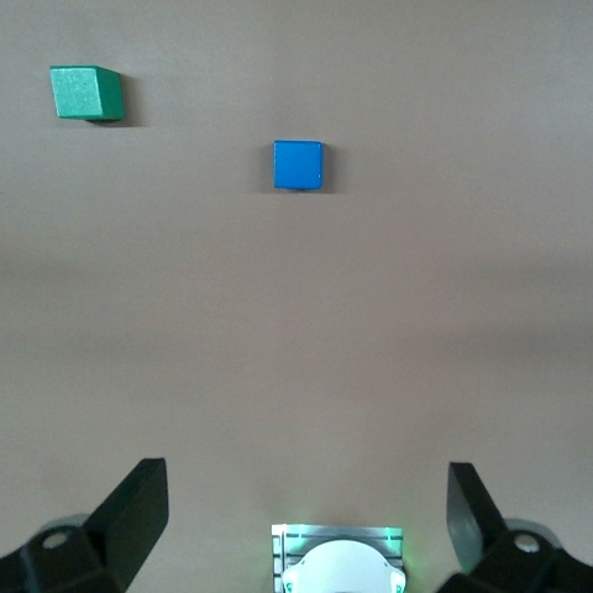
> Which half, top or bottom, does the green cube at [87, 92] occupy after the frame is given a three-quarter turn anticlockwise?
top
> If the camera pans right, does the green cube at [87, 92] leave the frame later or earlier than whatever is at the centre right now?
earlier
